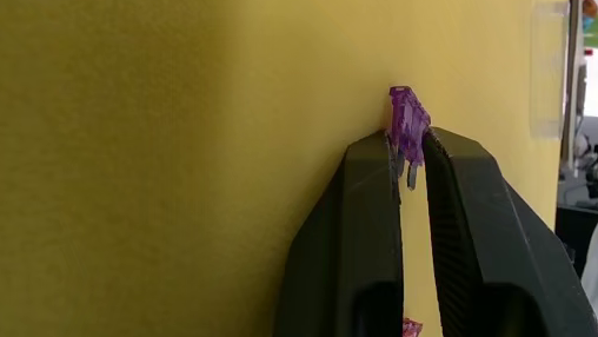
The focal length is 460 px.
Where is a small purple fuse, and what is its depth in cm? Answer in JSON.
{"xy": [411, 121], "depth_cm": 10.1}
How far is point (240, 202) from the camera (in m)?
0.07
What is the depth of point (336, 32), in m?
0.09
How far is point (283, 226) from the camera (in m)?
0.07
